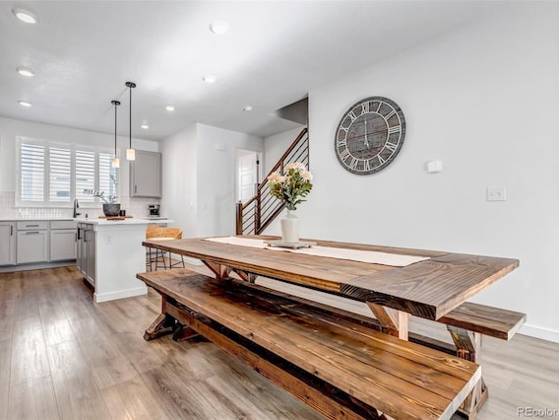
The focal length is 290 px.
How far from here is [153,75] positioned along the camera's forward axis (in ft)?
11.4

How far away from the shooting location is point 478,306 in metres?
1.75

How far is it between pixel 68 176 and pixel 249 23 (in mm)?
4925

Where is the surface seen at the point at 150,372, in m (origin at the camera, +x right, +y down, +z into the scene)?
(-0.83, 1.03, 1.84)

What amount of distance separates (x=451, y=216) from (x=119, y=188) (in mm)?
5963

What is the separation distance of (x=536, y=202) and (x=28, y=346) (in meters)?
4.09

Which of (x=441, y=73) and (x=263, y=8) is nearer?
(x=263, y=8)

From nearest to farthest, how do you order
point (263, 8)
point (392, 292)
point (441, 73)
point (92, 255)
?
point (392, 292), point (263, 8), point (441, 73), point (92, 255)

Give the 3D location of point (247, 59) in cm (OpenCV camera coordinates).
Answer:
(-35, -163, 319)

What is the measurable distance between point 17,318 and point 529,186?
4.65m

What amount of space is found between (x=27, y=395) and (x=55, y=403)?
0.22 meters

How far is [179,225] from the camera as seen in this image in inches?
230

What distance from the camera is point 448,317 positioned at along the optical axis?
1.52m

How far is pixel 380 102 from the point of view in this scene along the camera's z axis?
3298mm

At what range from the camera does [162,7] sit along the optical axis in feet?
7.62

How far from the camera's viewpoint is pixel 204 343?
89.2 inches

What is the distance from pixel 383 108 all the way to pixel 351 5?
1.16 m

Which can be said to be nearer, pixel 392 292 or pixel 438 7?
pixel 392 292

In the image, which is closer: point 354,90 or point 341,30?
point 341,30

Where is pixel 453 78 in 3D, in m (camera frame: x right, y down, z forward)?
(1.62, -1.23, 2.83)

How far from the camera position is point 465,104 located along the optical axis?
2.76 metres

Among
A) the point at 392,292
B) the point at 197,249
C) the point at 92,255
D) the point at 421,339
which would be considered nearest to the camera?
the point at 392,292

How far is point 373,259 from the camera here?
156 centimetres
